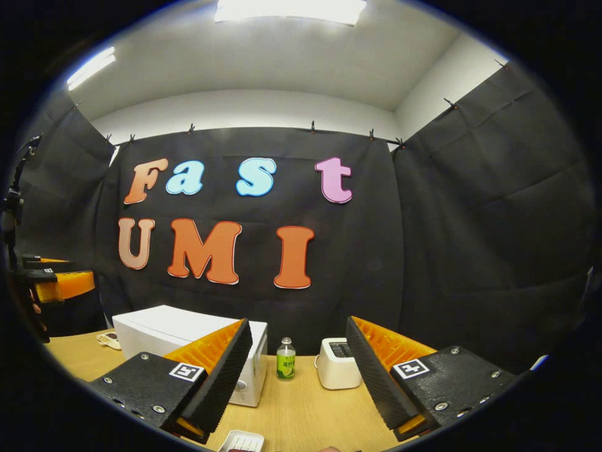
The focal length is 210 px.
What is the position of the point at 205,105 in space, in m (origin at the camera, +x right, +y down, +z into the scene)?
(-1.036, -1.520, 1.647)

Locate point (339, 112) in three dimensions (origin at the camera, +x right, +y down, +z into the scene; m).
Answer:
(0.451, -1.483, 1.938)

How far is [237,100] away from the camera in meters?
1.763

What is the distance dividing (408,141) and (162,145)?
1578 millimetres

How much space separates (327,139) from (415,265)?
91.1cm

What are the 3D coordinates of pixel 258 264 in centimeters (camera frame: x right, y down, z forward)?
(-18.0, 18.7, 82.6)

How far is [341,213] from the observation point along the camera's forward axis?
92.7 centimetres

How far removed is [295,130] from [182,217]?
838 millimetres

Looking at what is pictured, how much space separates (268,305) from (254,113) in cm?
204.1

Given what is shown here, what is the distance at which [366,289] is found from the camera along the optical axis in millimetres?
836

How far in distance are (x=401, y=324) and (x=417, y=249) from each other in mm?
429

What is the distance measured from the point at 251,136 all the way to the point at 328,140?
447mm

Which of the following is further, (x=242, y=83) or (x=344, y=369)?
(x=242, y=83)

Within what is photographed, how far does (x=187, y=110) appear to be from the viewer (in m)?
1.574

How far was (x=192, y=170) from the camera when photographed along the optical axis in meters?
0.926

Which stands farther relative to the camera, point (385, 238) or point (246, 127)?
point (246, 127)

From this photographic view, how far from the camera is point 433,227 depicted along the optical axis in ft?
2.561

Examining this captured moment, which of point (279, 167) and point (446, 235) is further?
point (279, 167)

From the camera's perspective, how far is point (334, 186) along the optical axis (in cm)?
95.6

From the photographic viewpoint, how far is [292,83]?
1811 millimetres

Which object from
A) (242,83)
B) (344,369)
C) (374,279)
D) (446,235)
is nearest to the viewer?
(344,369)

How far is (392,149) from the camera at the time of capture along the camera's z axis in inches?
46.67

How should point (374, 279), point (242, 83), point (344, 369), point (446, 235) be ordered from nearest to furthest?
point (344, 369) < point (446, 235) < point (374, 279) < point (242, 83)
